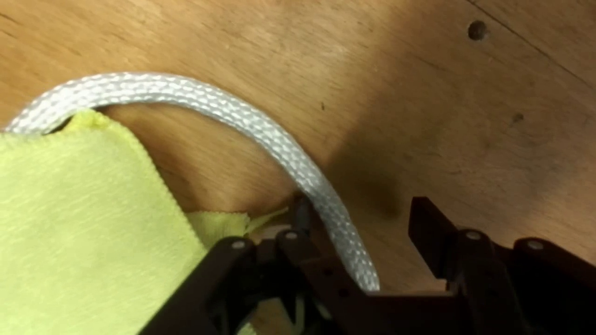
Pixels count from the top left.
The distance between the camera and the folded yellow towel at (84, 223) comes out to 5.2 inches.
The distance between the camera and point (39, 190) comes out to 5.0 inches.
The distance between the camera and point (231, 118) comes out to 5.9 inches.
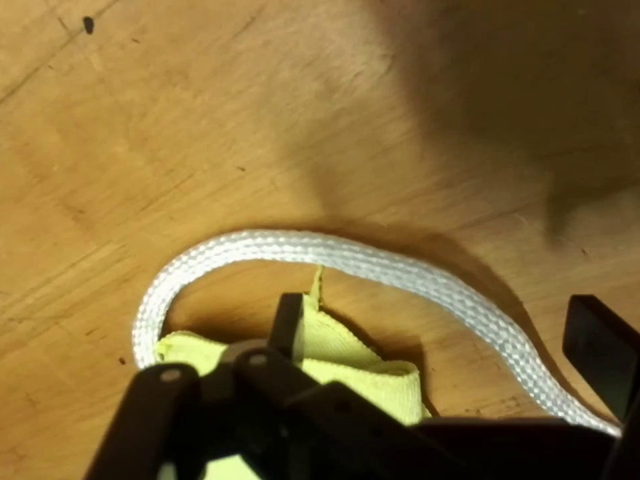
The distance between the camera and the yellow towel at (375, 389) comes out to 8.5 inches.
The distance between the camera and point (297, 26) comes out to 7.1 inches.
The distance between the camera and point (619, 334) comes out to 5.0 inches.
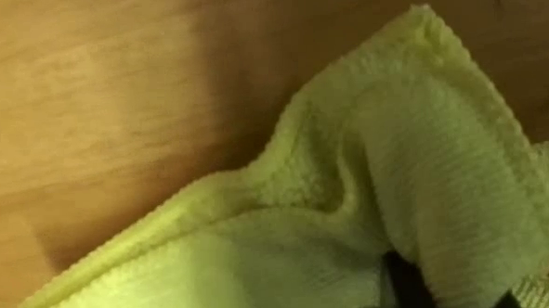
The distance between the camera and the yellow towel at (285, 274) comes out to 7.1 inches.
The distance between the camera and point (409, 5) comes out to 7.0 inches.
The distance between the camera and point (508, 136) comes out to 5.9 inches.
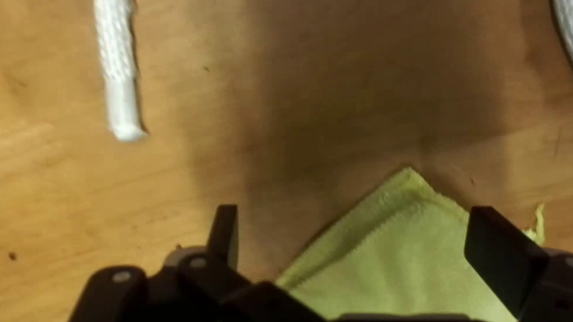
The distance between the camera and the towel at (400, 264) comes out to 9.0 inches.
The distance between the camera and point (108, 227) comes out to 8.9 inches.
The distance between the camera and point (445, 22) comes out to 7.9 inches.
